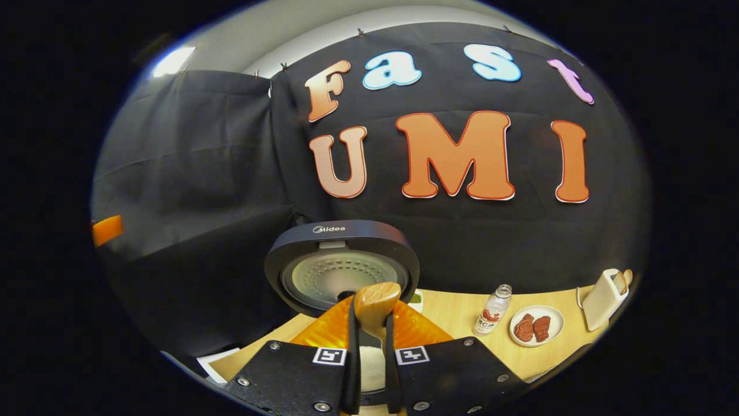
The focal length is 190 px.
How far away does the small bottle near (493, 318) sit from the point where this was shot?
roughly 29.1 cm
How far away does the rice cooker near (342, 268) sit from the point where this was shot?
roughly 24.9 cm
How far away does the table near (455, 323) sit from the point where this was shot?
roughly 40.5 cm
